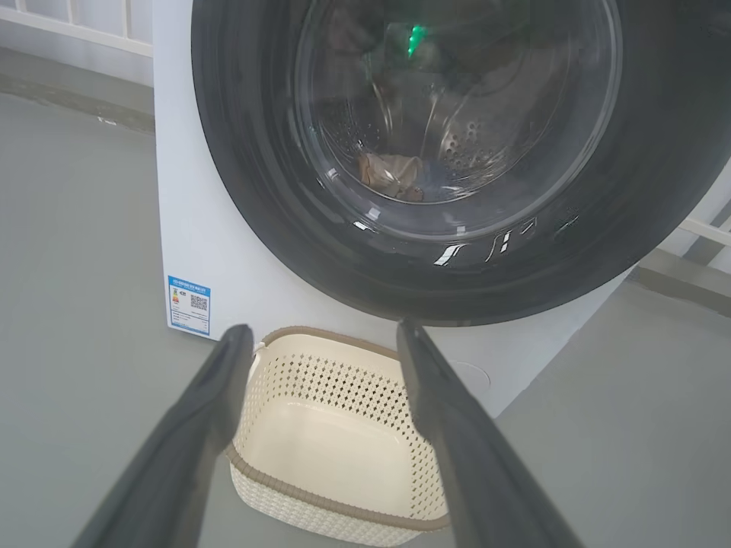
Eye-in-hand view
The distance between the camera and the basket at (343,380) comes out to 58.3 cm.
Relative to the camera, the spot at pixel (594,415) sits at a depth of 77.5 cm.
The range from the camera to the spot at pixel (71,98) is 114.6 cm.
